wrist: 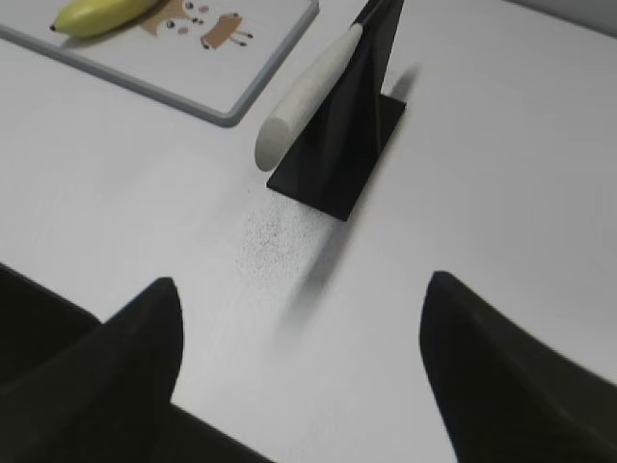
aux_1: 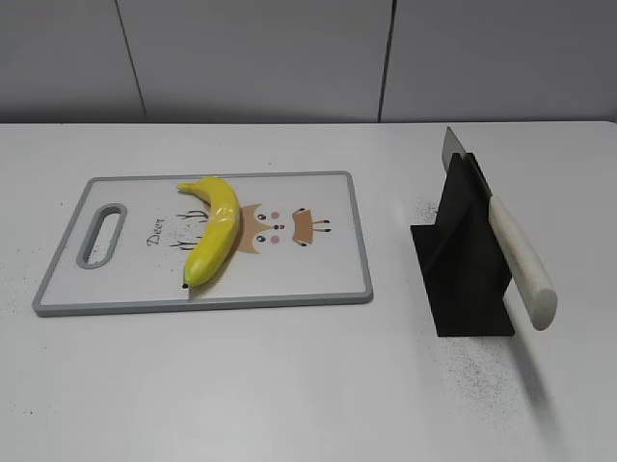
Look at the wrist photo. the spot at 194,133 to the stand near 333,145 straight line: 5.9 inches
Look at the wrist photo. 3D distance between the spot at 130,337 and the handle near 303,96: 8.0 inches
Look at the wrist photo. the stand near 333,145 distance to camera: 14.4 inches
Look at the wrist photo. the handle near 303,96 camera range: 10.6 inches
